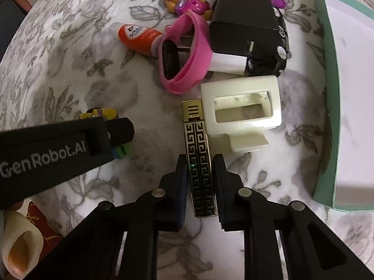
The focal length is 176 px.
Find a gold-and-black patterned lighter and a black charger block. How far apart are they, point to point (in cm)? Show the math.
Gold-and-black patterned lighter: at (198, 144), depth ≈ 11.2 cm
Black charger block: at (245, 30), depth ≈ 9.1 cm
Difference in the image plane ≈ 7.3 cm
Depth difference = 11.2 − 9.1 = 2.1 cm
Total distance = √(difference in the image plane² + depth difference²) = √(7.3² + 2.1²) = 7.6 cm
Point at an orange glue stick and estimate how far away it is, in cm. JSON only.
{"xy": [139, 38], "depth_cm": 14.0}
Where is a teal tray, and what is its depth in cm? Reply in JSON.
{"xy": [333, 90], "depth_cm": 10.5}
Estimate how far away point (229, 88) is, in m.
0.107
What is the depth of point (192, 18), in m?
0.113
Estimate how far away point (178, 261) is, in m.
0.105
